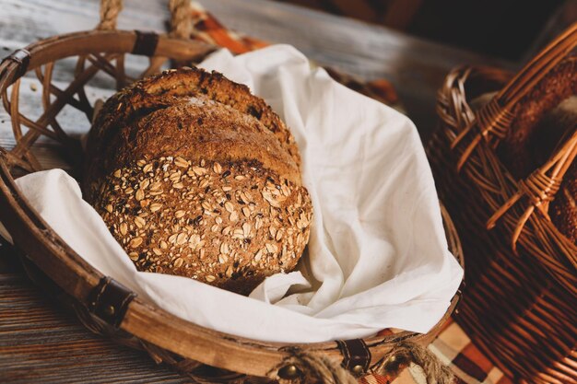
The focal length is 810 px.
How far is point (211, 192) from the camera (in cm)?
65.3
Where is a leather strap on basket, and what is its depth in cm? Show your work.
Location: (110, 300)
Edge pixels: (107, 276), (112, 325)
Size in pixels = √((112 - 107)² + (325 - 276)²) = 49 px
Actual size ≈ 3.3 cm
Distance from the camera = focal length · actual size / size in pixels = 810 · 3.3 / 49 = 54.6 cm
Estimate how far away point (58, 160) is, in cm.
78.0
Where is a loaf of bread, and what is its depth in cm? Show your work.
Location: (199, 180)
Edge pixels: (105, 103), (297, 261)
Size in pixels = √((297 - 105)² + (261 - 103)²) = 249 px
Actual size ≈ 20.4 cm
Distance from the camera = focal length · actual size / size in pixels = 810 · 20.4 / 249 = 66.4 cm
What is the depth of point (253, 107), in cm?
75.2
